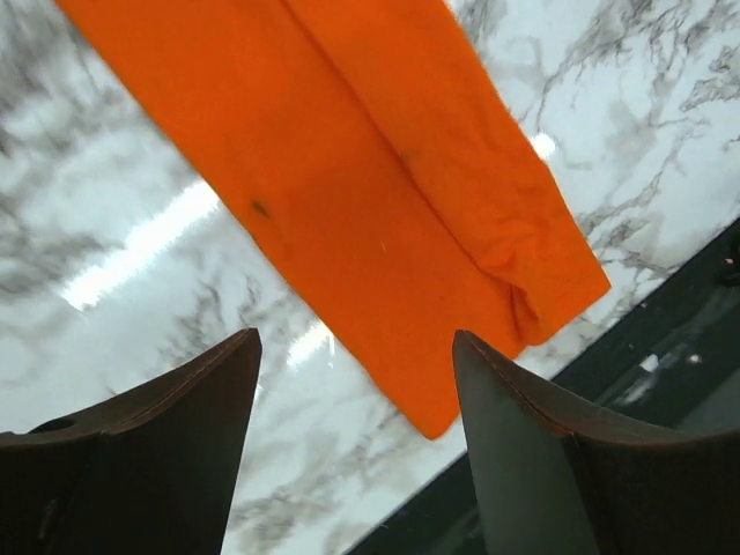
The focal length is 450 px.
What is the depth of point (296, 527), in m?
0.344
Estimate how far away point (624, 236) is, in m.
0.371
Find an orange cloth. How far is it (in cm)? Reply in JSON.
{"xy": [348, 126], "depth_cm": 29.7}
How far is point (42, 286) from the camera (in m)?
0.278
